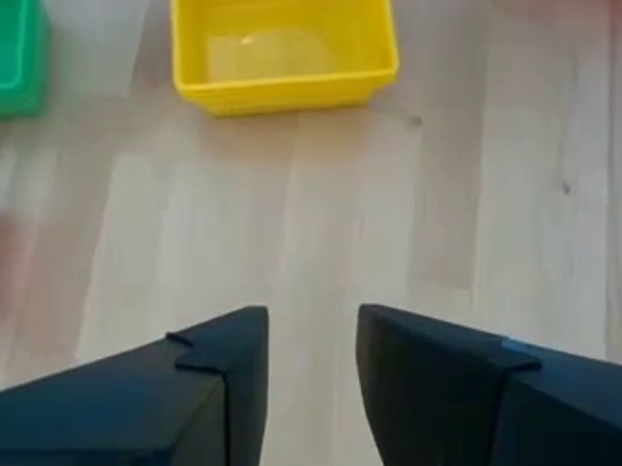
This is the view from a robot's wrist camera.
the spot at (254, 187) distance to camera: 18 inches
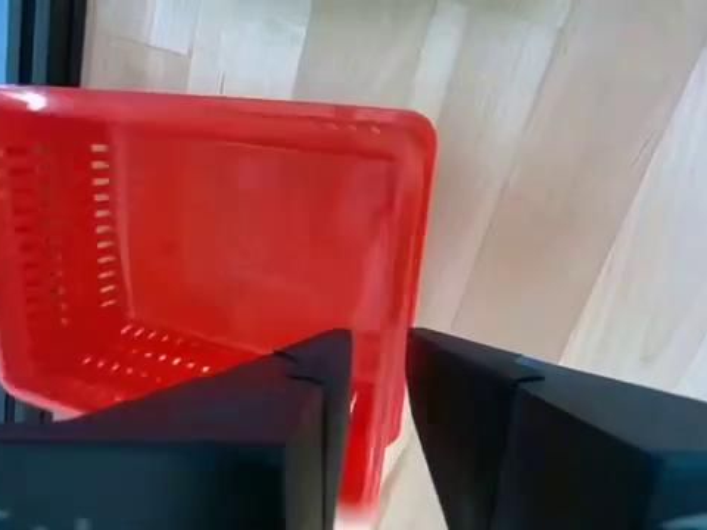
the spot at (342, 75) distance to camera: 8 inches
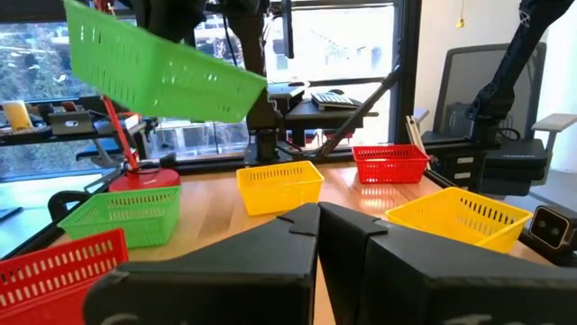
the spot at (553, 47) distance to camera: 83 inches
